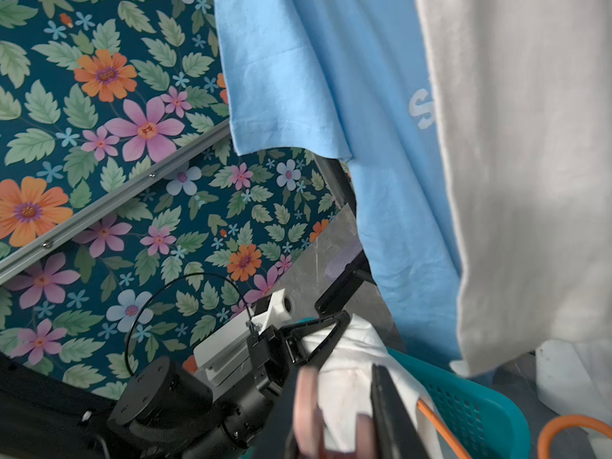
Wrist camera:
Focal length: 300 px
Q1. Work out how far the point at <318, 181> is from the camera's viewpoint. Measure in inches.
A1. It's about 38.9 inches away.

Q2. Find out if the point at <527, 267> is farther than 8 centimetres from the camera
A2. yes

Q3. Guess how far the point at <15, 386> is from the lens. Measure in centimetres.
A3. Its depth is about 30.1 centimetres.

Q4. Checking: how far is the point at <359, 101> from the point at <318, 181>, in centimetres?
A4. The distance is about 74.4 centimetres.

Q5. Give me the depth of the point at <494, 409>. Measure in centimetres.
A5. 29.7 centimetres from the camera.

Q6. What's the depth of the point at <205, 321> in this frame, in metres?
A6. I'd say 0.811 metres.

